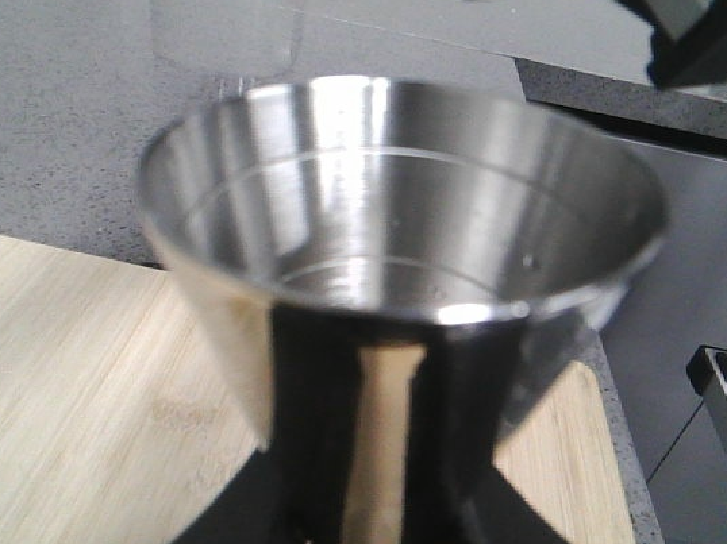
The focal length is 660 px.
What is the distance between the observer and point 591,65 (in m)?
0.709

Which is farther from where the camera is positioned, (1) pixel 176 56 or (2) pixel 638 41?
(2) pixel 638 41

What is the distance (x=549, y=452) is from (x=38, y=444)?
165 mm

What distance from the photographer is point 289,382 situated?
0.062m

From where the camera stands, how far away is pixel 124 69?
477 mm

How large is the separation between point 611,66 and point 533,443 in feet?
1.952

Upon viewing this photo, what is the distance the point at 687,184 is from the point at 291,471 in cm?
73.8

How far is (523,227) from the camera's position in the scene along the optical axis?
108mm

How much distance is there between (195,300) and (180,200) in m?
0.026

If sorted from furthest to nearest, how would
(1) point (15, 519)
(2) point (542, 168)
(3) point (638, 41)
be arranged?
(3) point (638, 41) → (1) point (15, 519) → (2) point (542, 168)

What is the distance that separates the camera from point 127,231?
326 mm

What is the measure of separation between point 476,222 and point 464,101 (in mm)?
20

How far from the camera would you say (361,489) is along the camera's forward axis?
0.069m

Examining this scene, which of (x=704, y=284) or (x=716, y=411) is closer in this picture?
(x=716, y=411)

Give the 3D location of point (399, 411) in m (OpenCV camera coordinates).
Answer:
(0.003, 0.013, 0.060)

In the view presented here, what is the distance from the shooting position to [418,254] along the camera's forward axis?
119 mm

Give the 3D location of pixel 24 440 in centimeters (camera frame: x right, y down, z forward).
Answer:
(-10.1, 5.0, 20.3)

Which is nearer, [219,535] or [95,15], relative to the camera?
[219,535]

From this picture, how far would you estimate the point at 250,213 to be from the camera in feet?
0.341

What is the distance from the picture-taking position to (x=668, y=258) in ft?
2.495

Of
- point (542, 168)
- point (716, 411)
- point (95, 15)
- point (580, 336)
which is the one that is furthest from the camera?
point (95, 15)

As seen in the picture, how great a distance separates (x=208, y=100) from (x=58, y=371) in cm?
28.1

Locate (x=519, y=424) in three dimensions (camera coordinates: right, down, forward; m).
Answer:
(0.017, 0.017, 0.073)
